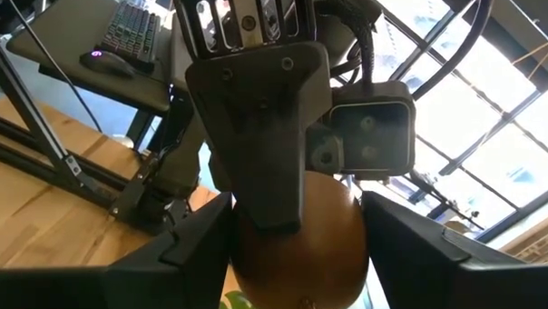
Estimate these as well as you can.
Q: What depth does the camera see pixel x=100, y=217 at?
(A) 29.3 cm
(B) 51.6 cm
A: (B) 51.6 cm
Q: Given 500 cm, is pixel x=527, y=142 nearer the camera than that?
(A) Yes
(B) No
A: (A) Yes
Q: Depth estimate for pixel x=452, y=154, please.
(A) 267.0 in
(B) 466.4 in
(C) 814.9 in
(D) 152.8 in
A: (D) 152.8 in
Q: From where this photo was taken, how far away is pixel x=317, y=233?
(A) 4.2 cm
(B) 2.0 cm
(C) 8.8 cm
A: (C) 8.8 cm
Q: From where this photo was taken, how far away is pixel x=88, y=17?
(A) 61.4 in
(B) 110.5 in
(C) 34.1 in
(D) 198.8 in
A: (C) 34.1 in
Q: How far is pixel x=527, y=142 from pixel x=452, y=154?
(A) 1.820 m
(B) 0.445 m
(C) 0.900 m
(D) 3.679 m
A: (C) 0.900 m
